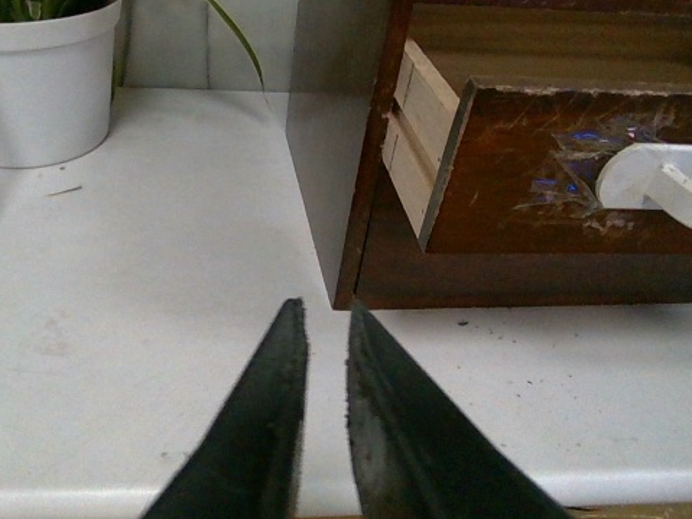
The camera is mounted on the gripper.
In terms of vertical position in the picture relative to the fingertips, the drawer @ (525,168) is further up.
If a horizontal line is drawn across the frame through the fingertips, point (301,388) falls below it.
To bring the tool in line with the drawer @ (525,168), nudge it right.
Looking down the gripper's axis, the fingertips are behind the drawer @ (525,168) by 12.2 cm.
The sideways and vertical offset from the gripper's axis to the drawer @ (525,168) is 9.1 cm to the right and 3.0 cm down.
